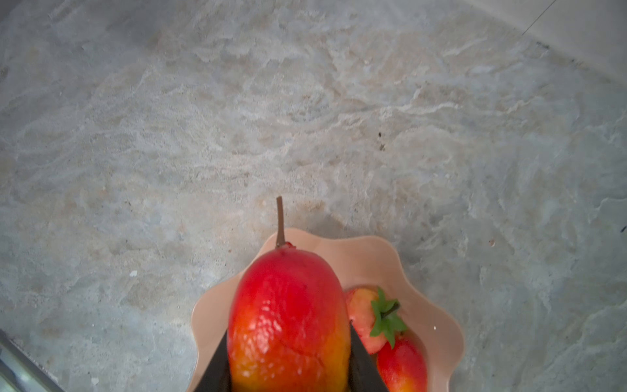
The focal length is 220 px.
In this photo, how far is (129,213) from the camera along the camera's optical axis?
27.6 cm

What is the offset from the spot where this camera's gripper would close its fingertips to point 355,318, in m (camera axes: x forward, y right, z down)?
(0.106, 0.046, 0.047)

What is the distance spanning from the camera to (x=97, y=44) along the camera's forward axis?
33.2cm

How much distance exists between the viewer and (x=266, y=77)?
318 mm

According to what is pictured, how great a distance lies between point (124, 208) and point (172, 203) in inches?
2.38

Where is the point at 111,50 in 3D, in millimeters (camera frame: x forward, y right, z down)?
(330, -291, -217)

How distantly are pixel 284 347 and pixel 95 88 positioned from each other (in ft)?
1.431

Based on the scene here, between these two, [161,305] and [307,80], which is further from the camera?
[307,80]

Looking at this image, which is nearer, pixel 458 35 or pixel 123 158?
pixel 123 158

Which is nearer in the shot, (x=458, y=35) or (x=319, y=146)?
(x=319, y=146)

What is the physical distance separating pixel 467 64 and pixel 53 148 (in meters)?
0.593

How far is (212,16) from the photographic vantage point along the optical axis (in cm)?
34.3

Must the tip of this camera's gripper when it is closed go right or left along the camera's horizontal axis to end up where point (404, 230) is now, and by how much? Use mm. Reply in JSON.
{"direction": "right", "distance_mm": 123}

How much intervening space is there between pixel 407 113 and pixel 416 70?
70 mm

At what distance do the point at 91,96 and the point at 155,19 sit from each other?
0.486ft

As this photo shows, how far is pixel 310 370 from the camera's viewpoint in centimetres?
6.1

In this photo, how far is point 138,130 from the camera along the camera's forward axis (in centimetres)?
30.1

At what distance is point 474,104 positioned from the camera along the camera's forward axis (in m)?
0.309

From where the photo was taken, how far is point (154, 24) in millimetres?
340

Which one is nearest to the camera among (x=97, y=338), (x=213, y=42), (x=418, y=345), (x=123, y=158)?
(x=418, y=345)

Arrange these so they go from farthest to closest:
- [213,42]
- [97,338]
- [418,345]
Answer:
[213,42]
[97,338]
[418,345]

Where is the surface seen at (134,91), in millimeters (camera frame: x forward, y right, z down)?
(314, -246, -151)

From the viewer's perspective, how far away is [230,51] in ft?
1.078

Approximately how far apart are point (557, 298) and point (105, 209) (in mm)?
555

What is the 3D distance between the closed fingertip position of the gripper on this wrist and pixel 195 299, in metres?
0.211

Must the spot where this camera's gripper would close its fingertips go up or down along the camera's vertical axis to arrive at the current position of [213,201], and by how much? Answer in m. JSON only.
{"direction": "up", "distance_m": 0.053}

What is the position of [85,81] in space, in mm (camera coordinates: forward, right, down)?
(318, -320, -167)
